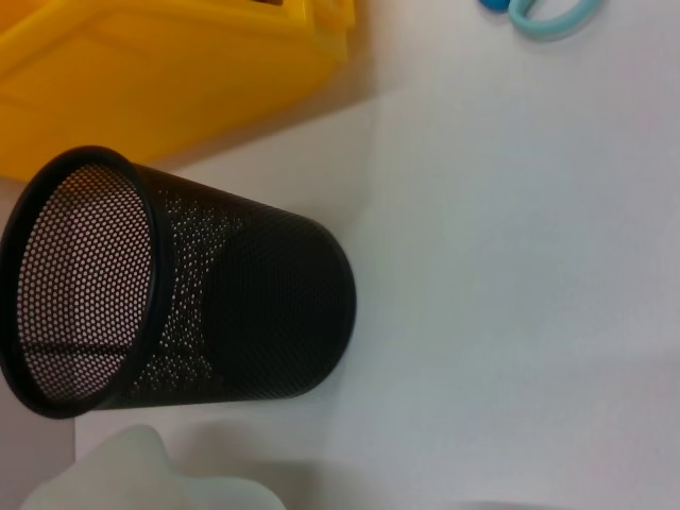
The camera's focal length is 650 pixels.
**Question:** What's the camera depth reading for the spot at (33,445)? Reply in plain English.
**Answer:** About 32.7 cm from the camera.

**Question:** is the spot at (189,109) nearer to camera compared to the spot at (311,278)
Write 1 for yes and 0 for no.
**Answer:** 0

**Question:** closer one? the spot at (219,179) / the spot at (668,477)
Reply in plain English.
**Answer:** It's the spot at (668,477).

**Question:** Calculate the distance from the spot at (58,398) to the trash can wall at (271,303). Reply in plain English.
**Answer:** Somewhere around 7.1 cm.

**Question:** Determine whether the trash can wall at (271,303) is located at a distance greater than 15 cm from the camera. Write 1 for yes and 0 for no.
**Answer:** 1

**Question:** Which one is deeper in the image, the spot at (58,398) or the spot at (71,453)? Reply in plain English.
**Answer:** The spot at (71,453), it's more distant.

